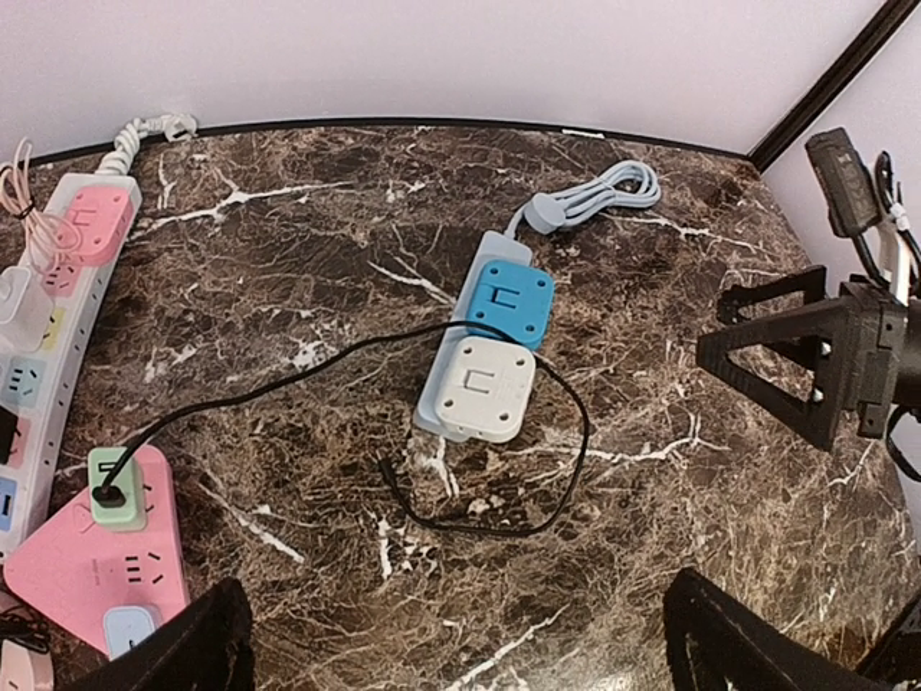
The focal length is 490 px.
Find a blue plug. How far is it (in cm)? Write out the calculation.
Position in the image: (513, 294)
Edge pixels: (475, 287), (549, 315)
Size in the image = sqrt((549 - 475)**2 + (315 - 287)**2) = 79 px
Real size ~ 5.7 cm
Distance from the camera = focal length * real size / size in the image = 490 * 5.7 / 79 = 35.4 cm
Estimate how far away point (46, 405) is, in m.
0.25
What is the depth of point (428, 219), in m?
0.42
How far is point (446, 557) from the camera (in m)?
0.31
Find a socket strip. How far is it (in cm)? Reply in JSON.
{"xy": [39, 380], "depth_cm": 25.2}
